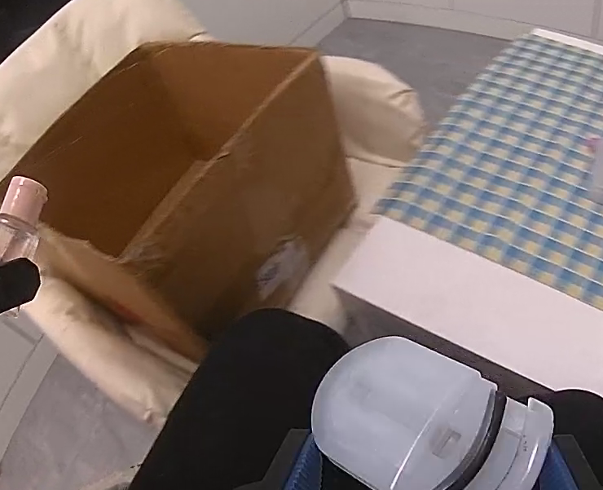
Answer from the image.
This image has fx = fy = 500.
Question: Depth estimate for the frosted plastic case at [424, 444], please. (Unit: cm)
Answer: 10 cm

Question: How far from the camera would you say the spot at pixel [578, 73] is in cm?
Answer: 62 cm

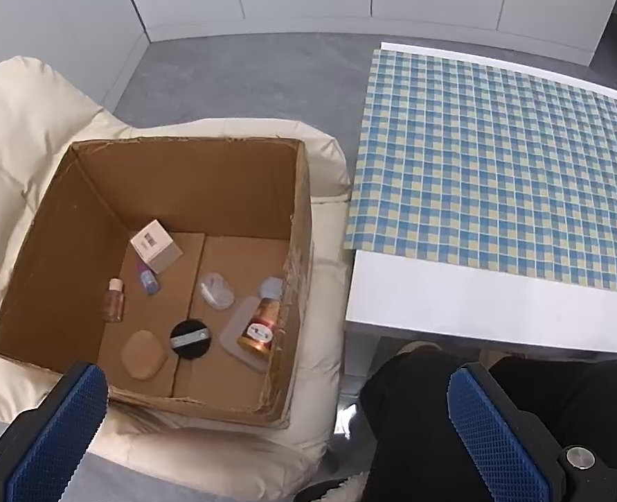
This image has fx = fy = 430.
Question: Depth estimate for the spot at pixel [145, 172], please. (Unit: cm)
Answer: 49 cm

Question: How far from the camera would you say the spot at pixel [432, 107] is in cm?
Answer: 68 cm

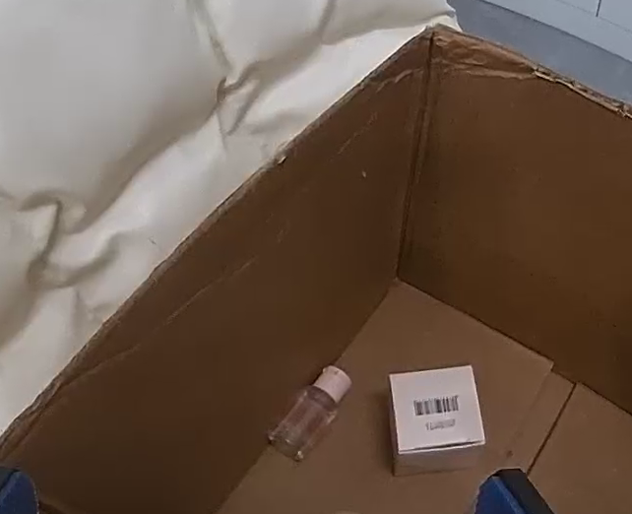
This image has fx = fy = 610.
Question: Depth estimate for the spot at pixel [517, 65], please. (Unit: cm)
Answer: 26 cm

Question: How far from the camera would you say the spot at pixel [537, 106] is in cm?
Answer: 27 cm

